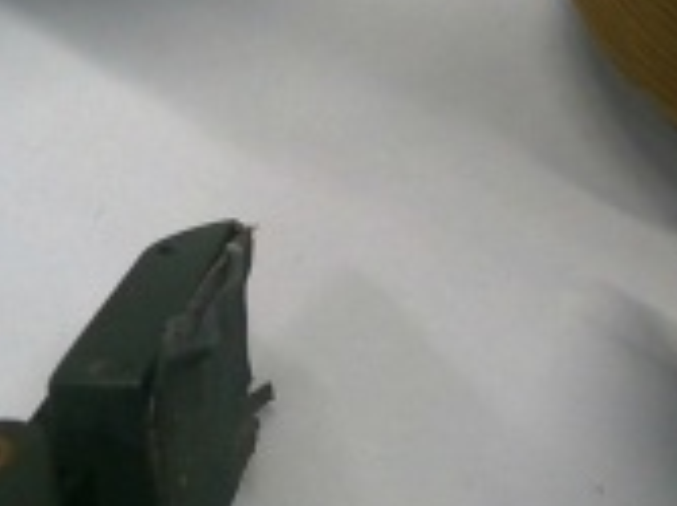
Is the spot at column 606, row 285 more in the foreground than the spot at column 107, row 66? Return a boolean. true
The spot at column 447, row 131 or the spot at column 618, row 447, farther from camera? The spot at column 447, row 131, by depth.
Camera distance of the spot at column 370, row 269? About 0.117 metres.
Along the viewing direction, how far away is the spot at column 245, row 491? Roughly 0.104 metres.
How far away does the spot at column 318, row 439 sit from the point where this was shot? I'd estimate 0.106 metres.
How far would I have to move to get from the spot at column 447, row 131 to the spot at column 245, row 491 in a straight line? roughly 0.058 metres
